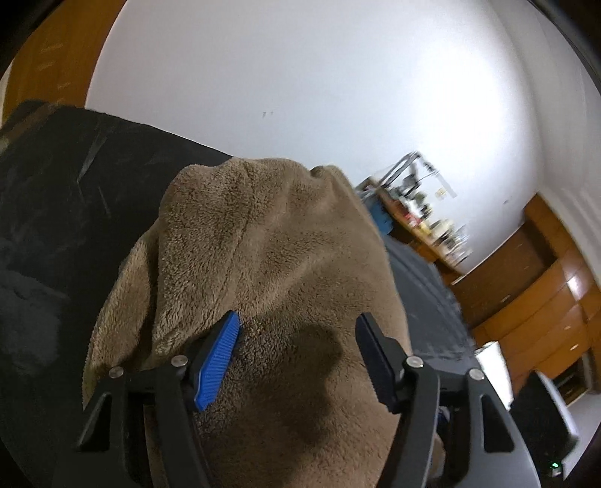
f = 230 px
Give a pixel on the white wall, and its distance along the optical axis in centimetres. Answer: (300, 75), 102.1 centimeters
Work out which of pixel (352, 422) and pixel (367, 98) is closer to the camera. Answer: pixel (352, 422)
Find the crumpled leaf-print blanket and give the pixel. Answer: not in the image
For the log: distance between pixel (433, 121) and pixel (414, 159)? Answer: 36.6 centimeters
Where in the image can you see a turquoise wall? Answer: can't see any turquoise wall
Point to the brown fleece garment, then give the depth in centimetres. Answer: (270, 285), 12.0 centimeters
